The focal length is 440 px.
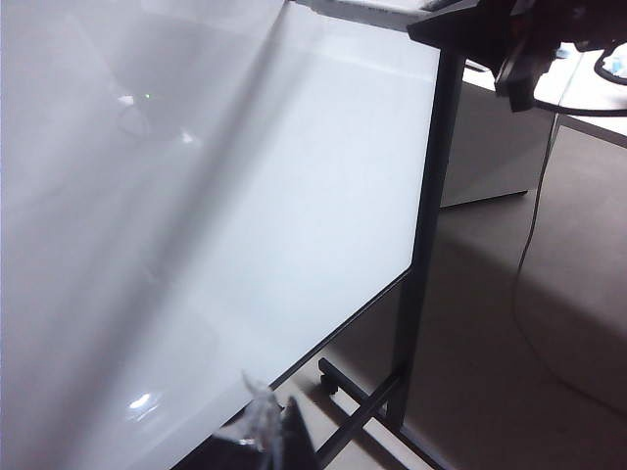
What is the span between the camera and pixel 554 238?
1746mm

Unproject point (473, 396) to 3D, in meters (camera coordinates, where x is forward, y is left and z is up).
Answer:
(1.268, -0.431, -0.454)

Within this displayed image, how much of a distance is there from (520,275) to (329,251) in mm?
1294

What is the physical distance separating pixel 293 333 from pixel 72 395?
258mm

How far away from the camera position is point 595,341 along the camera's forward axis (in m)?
1.387

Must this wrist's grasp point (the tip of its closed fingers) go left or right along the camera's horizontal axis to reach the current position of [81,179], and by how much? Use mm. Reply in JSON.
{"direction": "left", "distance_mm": 141}

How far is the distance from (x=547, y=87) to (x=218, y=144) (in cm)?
95.2

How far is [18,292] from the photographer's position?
28.4 centimetres

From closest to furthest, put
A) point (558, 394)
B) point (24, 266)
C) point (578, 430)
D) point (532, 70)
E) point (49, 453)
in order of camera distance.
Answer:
point (532, 70) → point (24, 266) → point (49, 453) → point (578, 430) → point (558, 394)

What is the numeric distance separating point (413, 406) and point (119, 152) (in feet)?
3.836

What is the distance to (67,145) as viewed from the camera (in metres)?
0.265

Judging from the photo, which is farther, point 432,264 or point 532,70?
point 432,264

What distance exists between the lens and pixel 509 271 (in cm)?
162.0

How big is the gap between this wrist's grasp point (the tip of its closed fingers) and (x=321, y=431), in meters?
1.226

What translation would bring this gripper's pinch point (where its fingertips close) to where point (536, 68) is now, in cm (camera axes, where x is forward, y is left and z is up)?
(12.3, -11.4, 12.0)

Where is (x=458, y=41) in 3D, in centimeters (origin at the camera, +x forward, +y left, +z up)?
(27.1, -8.3, 11.8)

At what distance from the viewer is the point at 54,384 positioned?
0.336 metres

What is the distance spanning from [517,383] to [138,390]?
1186 millimetres

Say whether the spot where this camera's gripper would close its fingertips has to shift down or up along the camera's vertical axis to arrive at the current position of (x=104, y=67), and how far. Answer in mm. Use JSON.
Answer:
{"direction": "up", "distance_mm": 136}

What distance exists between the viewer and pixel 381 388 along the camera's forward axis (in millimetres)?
937

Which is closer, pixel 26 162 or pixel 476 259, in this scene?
pixel 26 162

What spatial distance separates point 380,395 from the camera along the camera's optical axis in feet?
3.032

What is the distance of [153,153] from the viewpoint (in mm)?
306

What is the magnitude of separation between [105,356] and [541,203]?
6.316 feet

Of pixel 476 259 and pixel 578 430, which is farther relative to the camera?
pixel 476 259

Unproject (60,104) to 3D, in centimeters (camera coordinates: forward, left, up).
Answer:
(25.3, 14.8, 7.5)

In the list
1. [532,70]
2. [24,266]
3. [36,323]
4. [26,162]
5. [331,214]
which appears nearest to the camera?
[532,70]
